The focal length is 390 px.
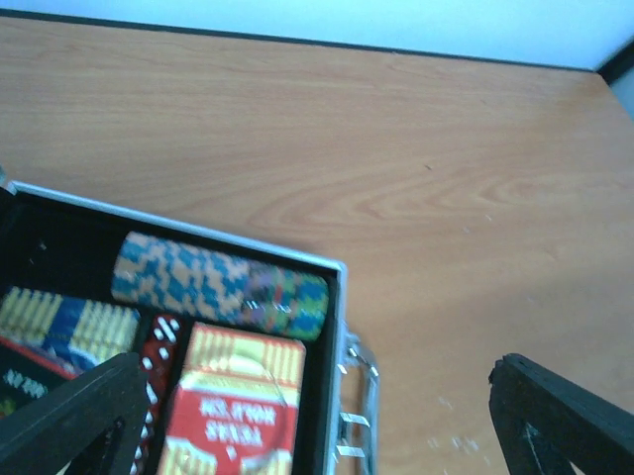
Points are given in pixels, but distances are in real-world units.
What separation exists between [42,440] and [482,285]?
334mm

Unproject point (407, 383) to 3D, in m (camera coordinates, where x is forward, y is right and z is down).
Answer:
(0.274, 0.066, 0.103)

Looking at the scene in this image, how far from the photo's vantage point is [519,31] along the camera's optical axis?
50.5cm

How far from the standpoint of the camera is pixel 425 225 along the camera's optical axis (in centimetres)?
34.3

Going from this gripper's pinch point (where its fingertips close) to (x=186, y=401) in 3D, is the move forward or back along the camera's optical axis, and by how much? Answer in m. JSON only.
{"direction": "forward", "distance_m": 0.099}

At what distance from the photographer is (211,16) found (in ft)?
1.221

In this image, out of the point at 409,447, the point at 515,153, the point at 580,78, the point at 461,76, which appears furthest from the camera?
the point at 580,78

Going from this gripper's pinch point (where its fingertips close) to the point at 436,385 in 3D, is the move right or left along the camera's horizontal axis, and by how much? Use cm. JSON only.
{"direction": "right", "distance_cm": 8.8}

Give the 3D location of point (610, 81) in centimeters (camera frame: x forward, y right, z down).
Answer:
(62.9, 48.7, -25.8)

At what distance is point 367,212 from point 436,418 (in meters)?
0.164

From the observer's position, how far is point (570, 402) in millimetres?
67

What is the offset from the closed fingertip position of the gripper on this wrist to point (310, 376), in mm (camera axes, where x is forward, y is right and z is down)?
(129, -3, 45)

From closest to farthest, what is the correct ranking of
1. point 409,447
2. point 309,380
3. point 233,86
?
1. point 309,380
2. point 409,447
3. point 233,86

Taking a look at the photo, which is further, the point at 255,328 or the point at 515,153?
the point at 515,153

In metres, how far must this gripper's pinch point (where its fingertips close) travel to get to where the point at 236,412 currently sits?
0.126

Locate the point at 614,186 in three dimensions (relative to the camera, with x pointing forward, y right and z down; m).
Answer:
(0.471, 0.370, -0.064)

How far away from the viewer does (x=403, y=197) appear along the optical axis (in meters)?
0.349

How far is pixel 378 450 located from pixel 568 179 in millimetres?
382

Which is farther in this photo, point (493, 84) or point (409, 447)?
point (493, 84)

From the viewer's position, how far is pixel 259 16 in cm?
38.6

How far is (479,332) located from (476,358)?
2.2 centimetres

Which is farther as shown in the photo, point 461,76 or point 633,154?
point 633,154

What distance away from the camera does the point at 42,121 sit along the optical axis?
0.270 metres

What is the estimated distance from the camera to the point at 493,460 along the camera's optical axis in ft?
0.882

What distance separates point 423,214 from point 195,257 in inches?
8.41

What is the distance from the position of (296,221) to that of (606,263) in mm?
339

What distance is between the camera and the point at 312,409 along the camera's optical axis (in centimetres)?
21.7
